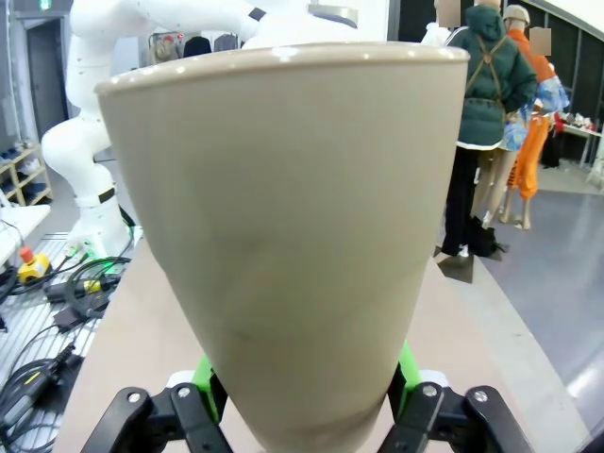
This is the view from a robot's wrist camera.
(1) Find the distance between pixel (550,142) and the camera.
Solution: About 374.9 cm.
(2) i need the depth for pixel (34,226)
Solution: About 88.0 cm.
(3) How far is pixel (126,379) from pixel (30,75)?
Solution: About 469.1 cm.
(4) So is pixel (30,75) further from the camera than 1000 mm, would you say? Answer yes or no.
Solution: Yes.
